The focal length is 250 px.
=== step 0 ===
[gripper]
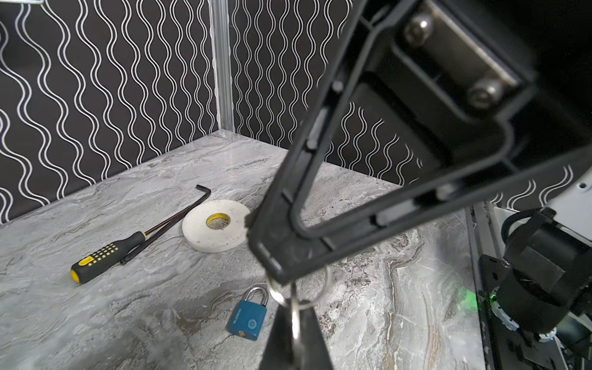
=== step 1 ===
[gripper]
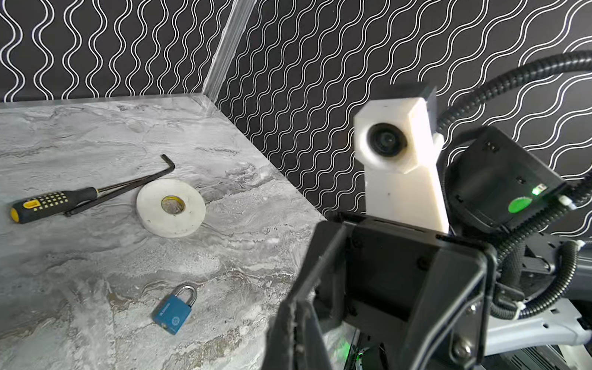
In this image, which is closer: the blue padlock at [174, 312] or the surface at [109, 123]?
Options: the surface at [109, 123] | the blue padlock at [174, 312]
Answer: the blue padlock at [174, 312]
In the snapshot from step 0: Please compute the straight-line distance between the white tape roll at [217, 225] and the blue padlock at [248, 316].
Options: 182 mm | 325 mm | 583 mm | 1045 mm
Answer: 182 mm
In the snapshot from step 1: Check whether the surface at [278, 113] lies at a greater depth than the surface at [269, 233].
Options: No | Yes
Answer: Yes
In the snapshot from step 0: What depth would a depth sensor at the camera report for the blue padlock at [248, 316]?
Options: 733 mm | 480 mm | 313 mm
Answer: 313 mm
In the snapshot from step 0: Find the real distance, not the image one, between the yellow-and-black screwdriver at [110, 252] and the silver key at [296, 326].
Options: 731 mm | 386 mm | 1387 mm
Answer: 386 mm
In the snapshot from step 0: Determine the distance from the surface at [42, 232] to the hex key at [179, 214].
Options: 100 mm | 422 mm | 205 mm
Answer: 205 mm
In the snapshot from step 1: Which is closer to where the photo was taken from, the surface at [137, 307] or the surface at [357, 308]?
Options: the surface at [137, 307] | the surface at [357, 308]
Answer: the surface at [357, 308]
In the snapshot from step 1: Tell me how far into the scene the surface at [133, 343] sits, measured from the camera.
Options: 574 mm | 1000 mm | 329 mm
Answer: 329 mm
